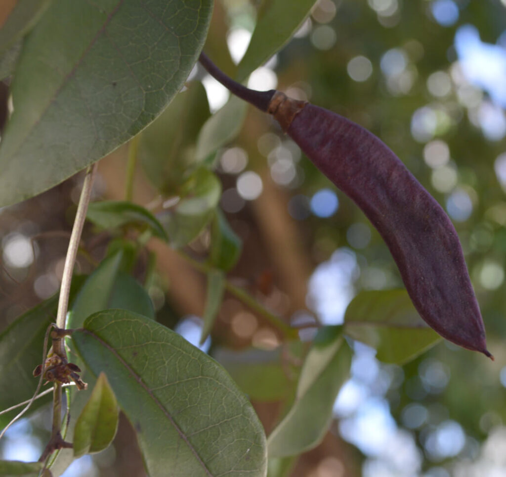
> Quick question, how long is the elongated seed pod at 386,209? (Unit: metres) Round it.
Approx. 0.09 metres.
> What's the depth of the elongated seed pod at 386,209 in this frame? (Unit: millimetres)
Approx. 194 millimetres.
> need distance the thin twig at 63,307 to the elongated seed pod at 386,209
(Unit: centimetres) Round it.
Approx. 8 centimetres.
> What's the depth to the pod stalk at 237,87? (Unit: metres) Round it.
Approx. 0.20 metres.
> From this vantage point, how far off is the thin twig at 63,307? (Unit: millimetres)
Approx. 192 millimetres.
